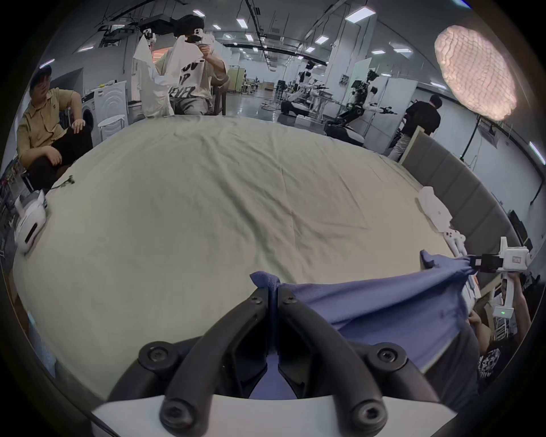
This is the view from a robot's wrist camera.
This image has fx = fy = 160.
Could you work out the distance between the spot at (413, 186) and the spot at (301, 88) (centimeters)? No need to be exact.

366

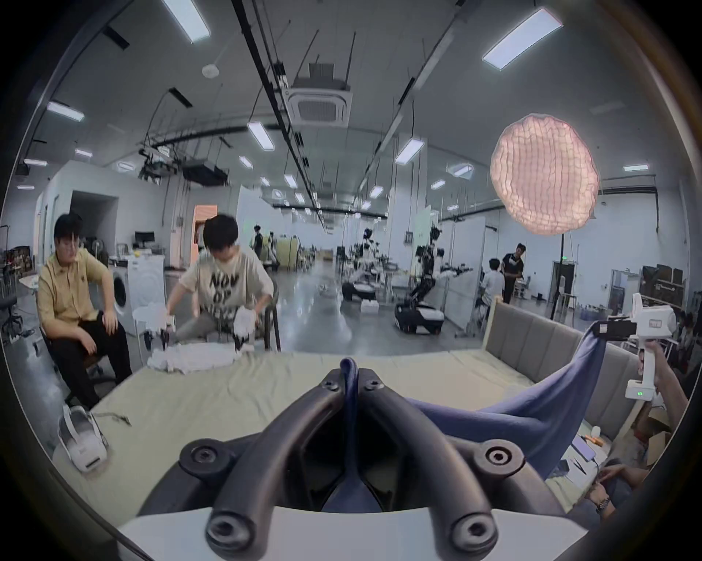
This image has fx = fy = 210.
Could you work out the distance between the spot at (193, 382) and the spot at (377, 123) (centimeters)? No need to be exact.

684

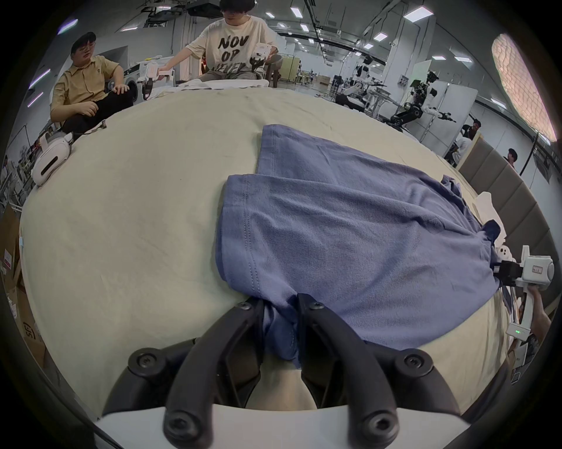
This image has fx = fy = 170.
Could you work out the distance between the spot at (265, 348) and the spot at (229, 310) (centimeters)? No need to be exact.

4

